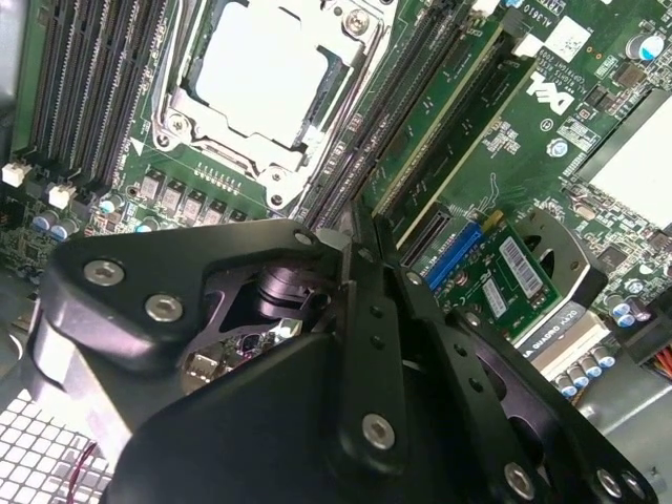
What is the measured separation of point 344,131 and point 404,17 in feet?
0.158

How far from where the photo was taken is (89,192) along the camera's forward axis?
18.4 cm

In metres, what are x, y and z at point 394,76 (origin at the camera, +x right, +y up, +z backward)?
(0.024, 0.068, -0.163)

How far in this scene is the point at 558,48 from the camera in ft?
0.511

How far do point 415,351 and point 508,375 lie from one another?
1.00 inches

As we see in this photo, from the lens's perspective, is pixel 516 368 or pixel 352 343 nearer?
pixel 352 343

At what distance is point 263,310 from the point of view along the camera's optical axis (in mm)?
115

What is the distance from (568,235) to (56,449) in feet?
1.243

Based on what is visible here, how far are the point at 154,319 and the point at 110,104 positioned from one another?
147 mm

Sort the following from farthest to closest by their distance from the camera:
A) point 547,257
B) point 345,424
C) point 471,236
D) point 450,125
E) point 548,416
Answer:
point 471,236 → point 450,125 → point 547,257 → point 548,416 → point 345,424

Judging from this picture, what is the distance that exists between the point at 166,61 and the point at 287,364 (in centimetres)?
14.2

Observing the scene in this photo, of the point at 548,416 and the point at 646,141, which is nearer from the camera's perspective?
the point at 548,416

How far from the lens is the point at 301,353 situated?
3.26 inches

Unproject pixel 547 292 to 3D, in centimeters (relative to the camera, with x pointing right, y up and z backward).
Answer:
(6.9, -1.4, -13.4)

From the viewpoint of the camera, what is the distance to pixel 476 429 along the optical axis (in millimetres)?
74

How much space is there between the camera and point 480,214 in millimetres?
193

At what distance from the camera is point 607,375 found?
23.4 centimetres

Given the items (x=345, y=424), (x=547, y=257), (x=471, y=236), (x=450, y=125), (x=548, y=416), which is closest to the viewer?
(x=345, y=424)

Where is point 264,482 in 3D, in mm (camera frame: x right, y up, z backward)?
(-10, -32, -56)

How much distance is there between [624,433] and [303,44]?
0.244 meters

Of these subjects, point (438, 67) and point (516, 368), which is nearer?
point (516, 368)

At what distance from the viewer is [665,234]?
0.191 m

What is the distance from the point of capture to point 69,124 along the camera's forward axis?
0.586ft
